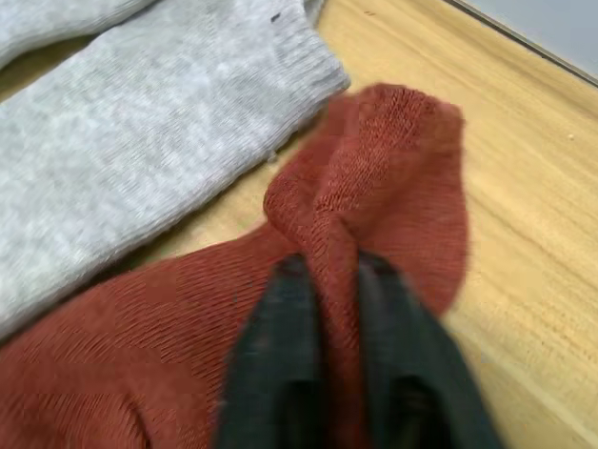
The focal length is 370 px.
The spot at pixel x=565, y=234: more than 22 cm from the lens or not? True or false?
False.
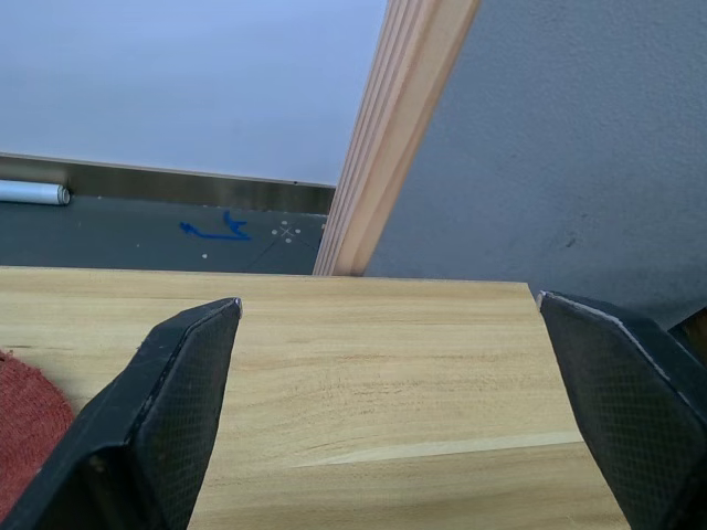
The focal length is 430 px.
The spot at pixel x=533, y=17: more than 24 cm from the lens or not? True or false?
True.
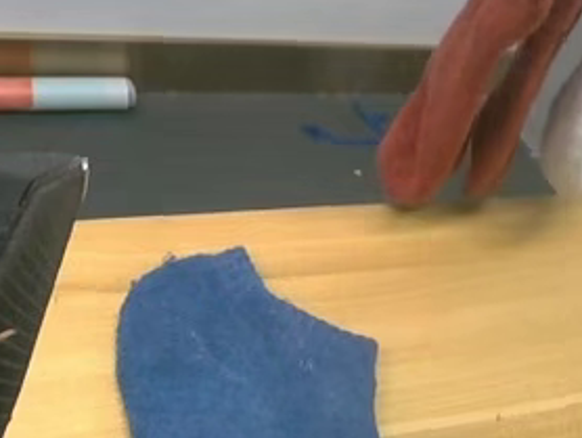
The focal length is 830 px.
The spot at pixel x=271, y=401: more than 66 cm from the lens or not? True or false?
False.
